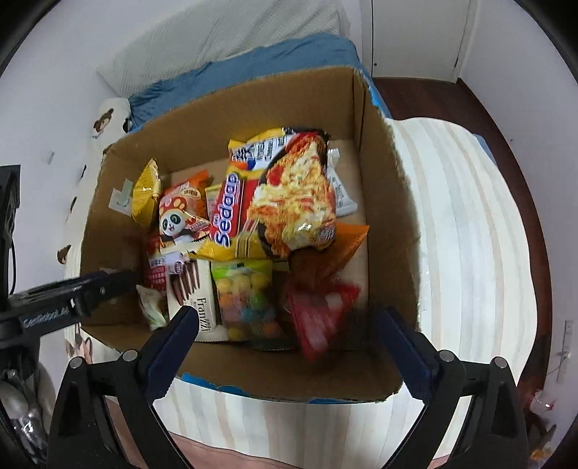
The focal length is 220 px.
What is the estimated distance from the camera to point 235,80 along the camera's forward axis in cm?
82.8

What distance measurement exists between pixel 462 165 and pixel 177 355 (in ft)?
1.145

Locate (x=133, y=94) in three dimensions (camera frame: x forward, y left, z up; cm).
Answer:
(98.0, 103.8, 101.7)

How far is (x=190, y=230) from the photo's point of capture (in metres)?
0.239

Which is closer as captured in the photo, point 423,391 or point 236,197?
point 423,391

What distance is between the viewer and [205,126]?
0.688 feet

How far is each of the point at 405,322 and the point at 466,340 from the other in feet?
0.576

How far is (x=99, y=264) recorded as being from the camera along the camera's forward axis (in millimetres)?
220

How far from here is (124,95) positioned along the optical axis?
0.963 meters

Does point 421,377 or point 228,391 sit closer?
point 421,377

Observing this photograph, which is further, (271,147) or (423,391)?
(271,147)

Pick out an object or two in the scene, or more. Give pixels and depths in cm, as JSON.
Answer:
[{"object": "striped cream blanket", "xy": [469, 235], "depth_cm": 19.4}, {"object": "red triangular chocolate packet", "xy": [318, 313], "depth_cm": 16.5}, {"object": "pale egg packet", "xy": [151, 306], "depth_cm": 23.5}, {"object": "candy bag", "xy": [245, 299], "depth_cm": 21.1}, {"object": "yellow noodle pack", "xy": [289, 202], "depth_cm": 16.2}, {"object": "open cardboard box", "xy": [383, 202], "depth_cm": 15.9}]

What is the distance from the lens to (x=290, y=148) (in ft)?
0.605

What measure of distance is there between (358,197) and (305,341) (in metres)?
0.152

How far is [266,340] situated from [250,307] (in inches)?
1.41

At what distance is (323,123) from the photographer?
0.678 feet

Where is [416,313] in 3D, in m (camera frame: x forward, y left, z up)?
(0.102, -0.070, -0.038)

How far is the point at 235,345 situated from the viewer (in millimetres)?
213
